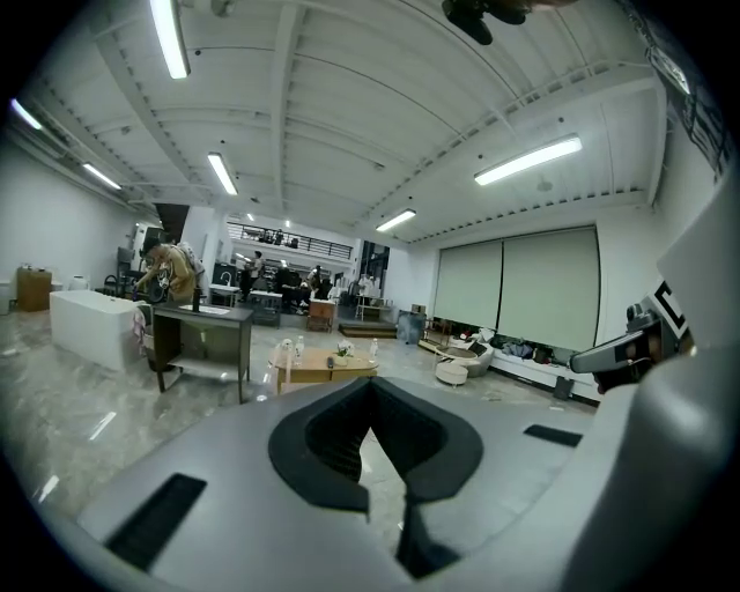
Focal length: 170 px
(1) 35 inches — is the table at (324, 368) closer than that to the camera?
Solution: Nope.
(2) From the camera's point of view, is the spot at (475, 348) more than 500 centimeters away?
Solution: Nope.
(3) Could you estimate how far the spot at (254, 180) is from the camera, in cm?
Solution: Looks like 262.2 centimeters.
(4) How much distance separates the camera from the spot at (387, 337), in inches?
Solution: Approximately 181.6 inches.
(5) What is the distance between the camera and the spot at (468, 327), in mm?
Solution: Maybe 3578 millimeters.
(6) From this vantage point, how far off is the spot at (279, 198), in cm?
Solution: Roughly 293.7 centimeters from the viewpoint.
